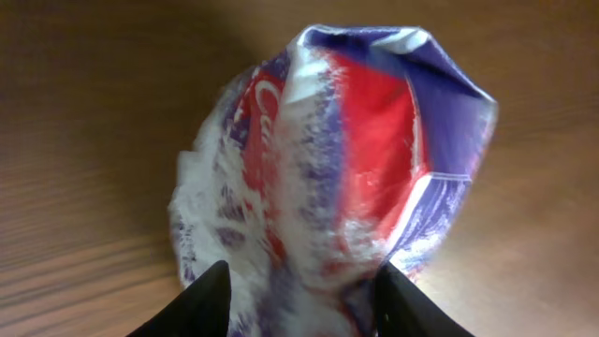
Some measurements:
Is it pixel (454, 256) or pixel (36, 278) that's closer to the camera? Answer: Pixel (36, 278) is in front.
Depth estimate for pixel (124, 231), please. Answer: It's 15.9 centimeters away.
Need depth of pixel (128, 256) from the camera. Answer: Pixel (128, 256) sits about 16.1 centimeters away.
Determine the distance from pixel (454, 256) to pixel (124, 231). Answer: Close to 23.0 centimeters.
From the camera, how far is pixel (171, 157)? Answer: Looks like 16.1 centimeters.
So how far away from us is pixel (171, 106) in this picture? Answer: That's 15.8 centimeters.
